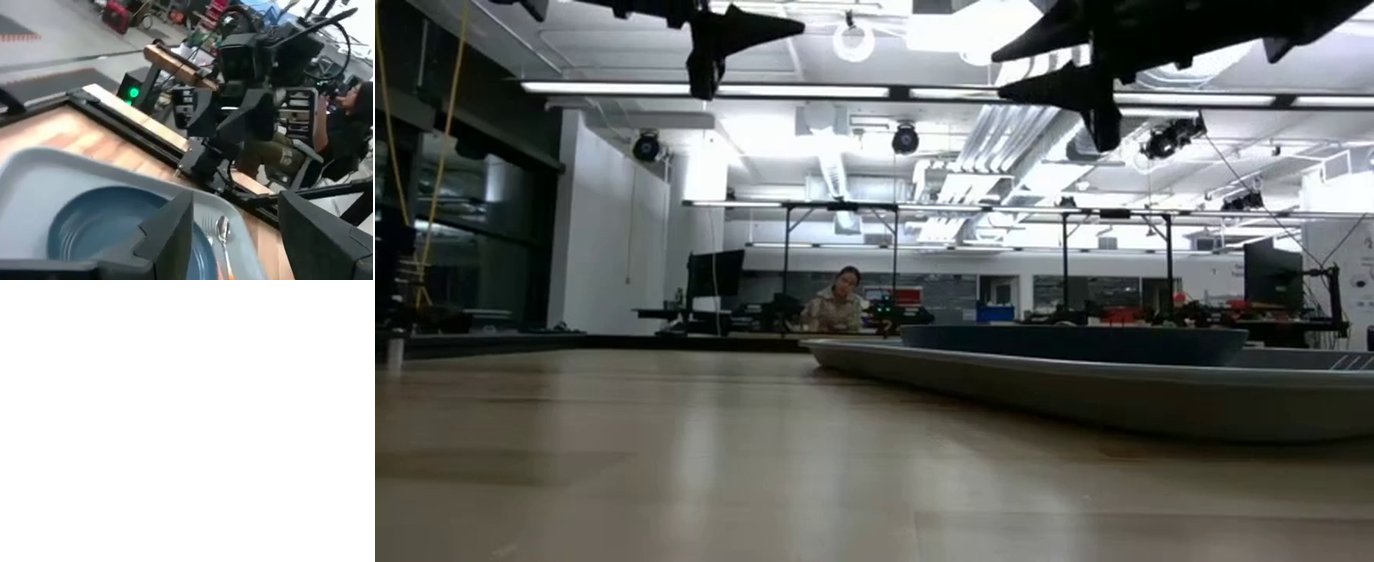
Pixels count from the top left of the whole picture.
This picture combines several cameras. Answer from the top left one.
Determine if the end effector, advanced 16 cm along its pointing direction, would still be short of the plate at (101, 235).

yes

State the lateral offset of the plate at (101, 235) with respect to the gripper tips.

left 18.2 cm

